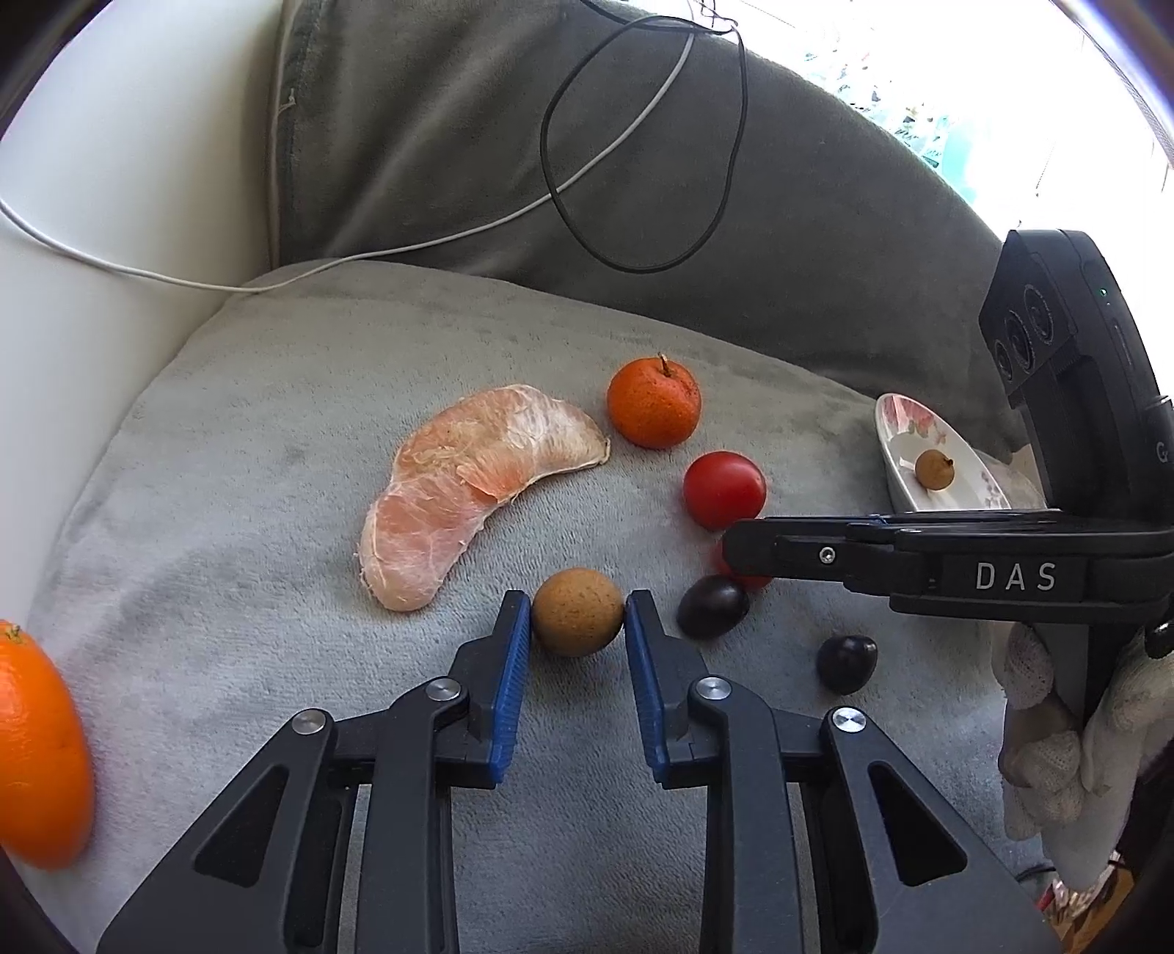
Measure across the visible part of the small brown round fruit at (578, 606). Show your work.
Real span ≈ 2.5 cm
Edges: (578, 567), (578, 657)
Span in the image = 657 - 567 = 90 px
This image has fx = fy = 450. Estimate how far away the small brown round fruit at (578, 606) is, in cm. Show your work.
Depth = focal length × real span / span in the image = 450 × 2.5 / 90 = 12.5 cm
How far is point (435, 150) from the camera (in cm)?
19.1
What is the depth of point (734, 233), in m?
0.239
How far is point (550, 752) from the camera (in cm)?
10.7
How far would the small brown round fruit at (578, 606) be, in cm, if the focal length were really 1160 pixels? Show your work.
Depth = focal length × real span / span in the image = 1160 × 2.5 / 90 = 32.2 cm
